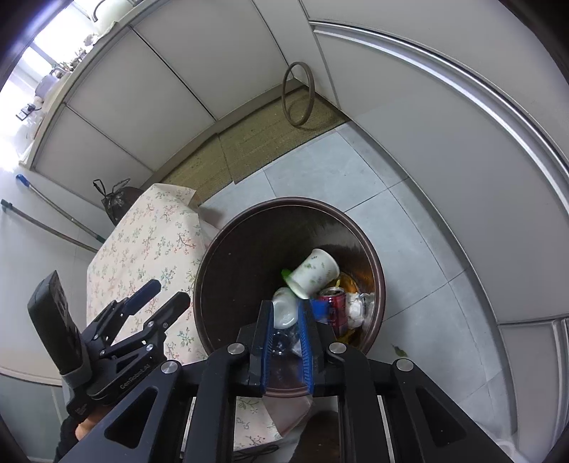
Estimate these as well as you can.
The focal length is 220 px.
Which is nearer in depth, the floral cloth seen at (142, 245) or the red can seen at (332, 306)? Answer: red can
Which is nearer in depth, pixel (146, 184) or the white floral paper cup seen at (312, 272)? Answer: white floral paper cup seen at (312, 272)
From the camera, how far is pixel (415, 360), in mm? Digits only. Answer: 386
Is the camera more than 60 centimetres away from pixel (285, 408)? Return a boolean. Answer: False
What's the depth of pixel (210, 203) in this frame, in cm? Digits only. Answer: 76.9
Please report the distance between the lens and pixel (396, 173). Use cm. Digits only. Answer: 54.3
